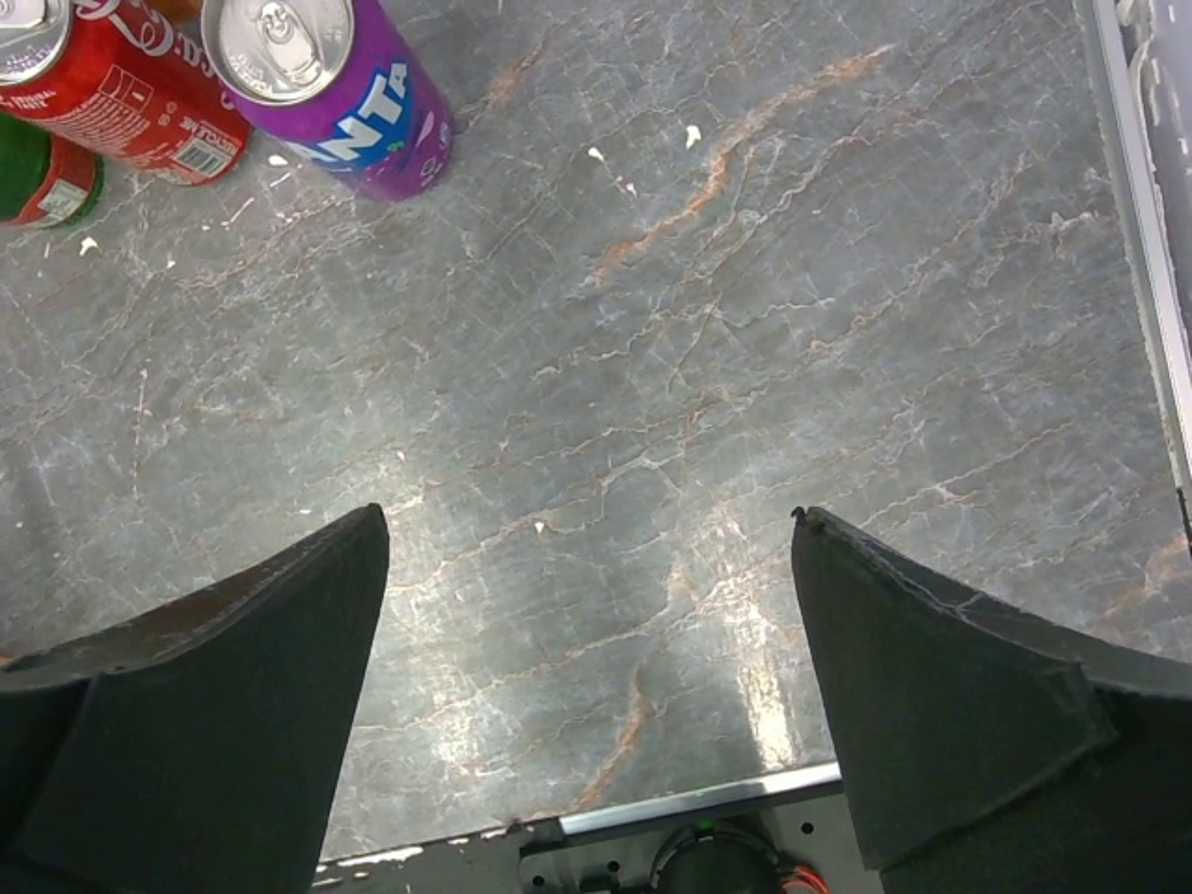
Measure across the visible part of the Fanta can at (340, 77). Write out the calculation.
True size: about 6.2 cm
Endpoints: (264, 130), (401, 36)
Size in pixels = sqrt((401 - 264)^2 + (130 - 36)^2) = 166 px
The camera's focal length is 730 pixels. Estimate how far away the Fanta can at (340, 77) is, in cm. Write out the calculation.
Distance = focal length * true size / size in pixels = 730 * 6.2 / 166 = 27.3 cm
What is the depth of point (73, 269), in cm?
37.6
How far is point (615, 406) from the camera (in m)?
0.362
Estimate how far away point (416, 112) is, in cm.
30.0
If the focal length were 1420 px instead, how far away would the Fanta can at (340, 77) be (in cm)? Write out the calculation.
Distance = focal length * true size / size in pixels = 1420 * 6.2 / 166 = 53.0 cm
